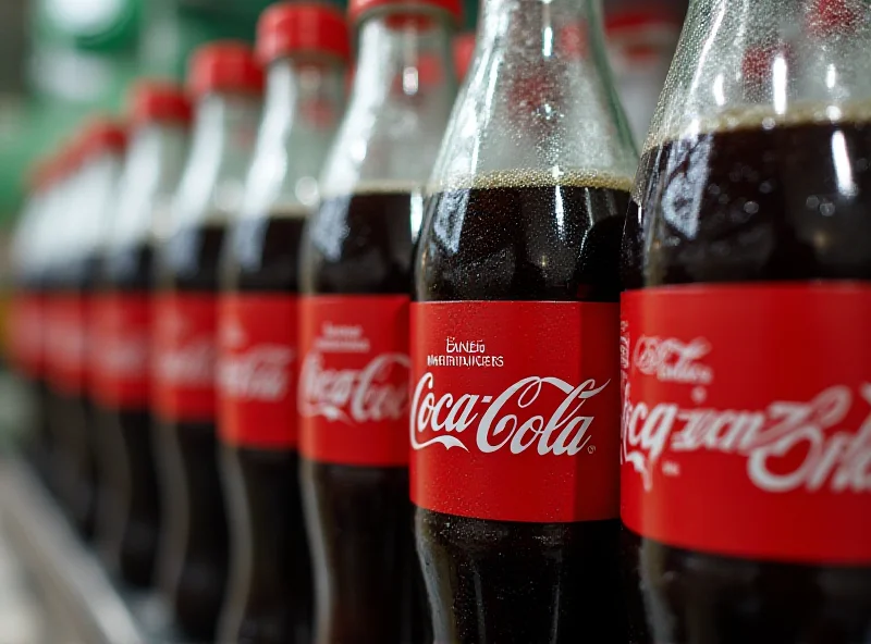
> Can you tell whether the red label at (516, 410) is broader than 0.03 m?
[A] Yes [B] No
[A] Yes
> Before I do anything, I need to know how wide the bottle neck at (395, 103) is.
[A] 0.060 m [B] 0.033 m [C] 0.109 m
[B] 0.033 m
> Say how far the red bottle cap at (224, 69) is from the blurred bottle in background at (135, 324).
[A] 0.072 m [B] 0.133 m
[B] 0.133 m
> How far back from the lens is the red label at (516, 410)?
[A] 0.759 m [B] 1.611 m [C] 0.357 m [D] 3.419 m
[C] 0.357 m
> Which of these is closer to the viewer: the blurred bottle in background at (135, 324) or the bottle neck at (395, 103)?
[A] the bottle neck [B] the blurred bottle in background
[A] the bottle neck
